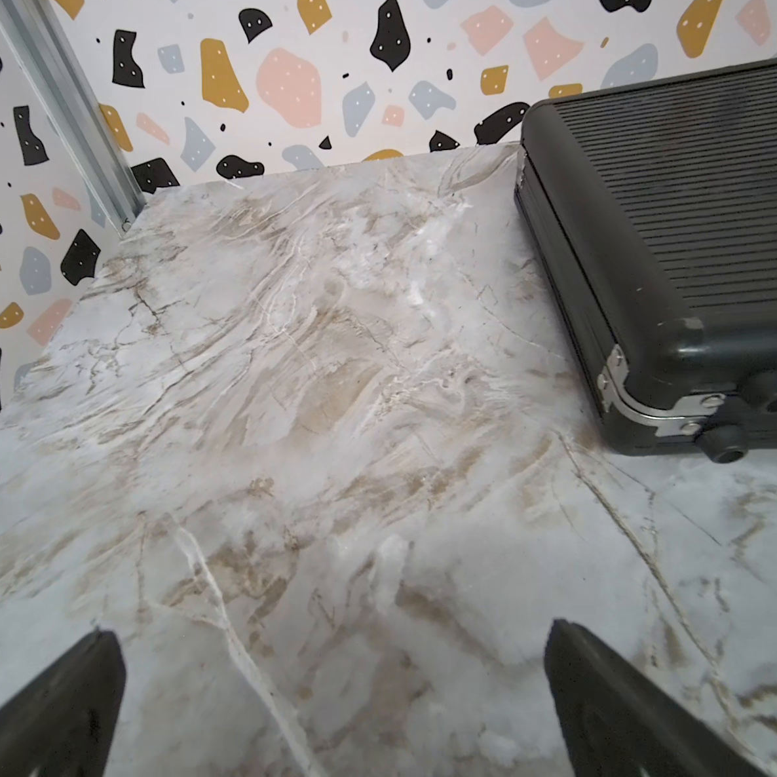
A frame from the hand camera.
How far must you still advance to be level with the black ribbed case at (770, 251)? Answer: 3.8 in
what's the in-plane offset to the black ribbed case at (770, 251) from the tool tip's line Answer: right 6.0 in, up 2.4 in
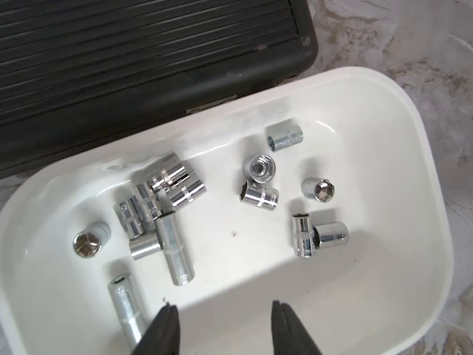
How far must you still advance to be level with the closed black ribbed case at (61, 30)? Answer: 3.0 in
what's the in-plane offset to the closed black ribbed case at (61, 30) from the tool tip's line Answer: left 3.1 in, up 3.5 in
